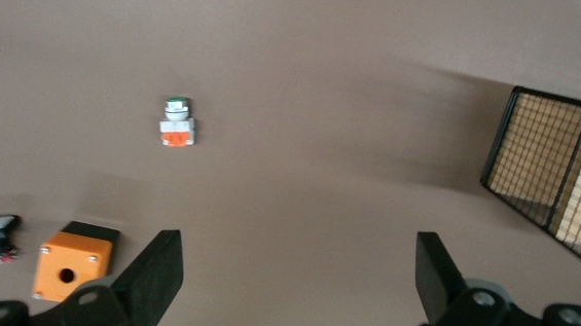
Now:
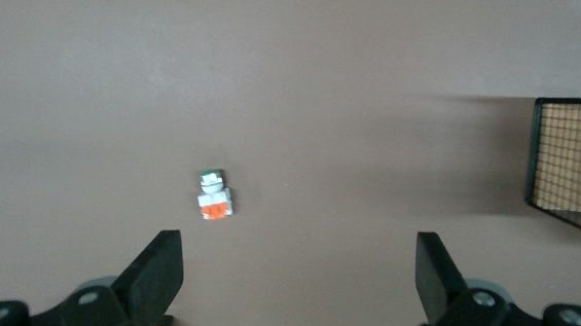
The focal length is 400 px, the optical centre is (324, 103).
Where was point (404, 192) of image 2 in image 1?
[367, 153]
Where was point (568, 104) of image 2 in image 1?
[543, 98]
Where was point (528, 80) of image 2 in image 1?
[511, 66]
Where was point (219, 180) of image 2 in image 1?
[185, 109]
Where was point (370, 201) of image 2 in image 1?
[333, 155]
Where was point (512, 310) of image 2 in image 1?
on the gripper
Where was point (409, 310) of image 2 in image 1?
[350, 262]
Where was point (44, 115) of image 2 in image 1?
[4, 7]
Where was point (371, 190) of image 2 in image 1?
[336, 146]
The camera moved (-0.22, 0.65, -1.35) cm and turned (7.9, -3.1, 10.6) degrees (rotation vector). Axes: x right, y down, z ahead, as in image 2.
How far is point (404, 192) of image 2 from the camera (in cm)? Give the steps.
In image 1: (367, 153)
Lens distortion: small
Without the rotation = (367, 153) rotated by (-7.9, 3.1, -10.6) degrees = (404, 199)
Shift in y = 199 - 192 = 7 px, too small to triangulate
Estimated depth ≈ 57.4 cm
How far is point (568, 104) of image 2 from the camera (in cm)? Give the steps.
In image 1: (543, 98)
Lens distortion: small
Without the rotation = (543, 98) rotated by (-7.9, 3.1, -10.6) degrees = (572, 110)
Shift in y = 110 - 104 = 6 px, too small to triangulate
Estimated depth ≈ 51.9 cm
